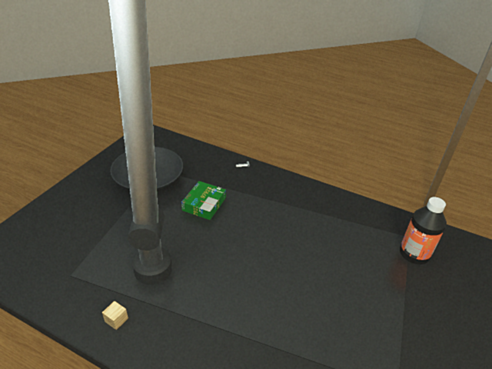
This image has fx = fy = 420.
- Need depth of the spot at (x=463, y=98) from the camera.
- Approx. 3.445 m.
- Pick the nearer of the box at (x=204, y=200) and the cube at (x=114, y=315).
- The cube.
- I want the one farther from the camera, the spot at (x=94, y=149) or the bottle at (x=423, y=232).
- The spot at (x=94, y=149).
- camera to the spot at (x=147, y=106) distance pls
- Approx. 0.583 m.
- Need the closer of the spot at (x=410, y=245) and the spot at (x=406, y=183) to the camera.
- The spot at (x=410, y=245).
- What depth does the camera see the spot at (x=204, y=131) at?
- Approx. 2.888 m.
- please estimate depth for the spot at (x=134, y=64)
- Approx. 0.534 m.
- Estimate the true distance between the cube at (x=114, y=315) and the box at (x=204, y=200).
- Approx. 0.324 m.
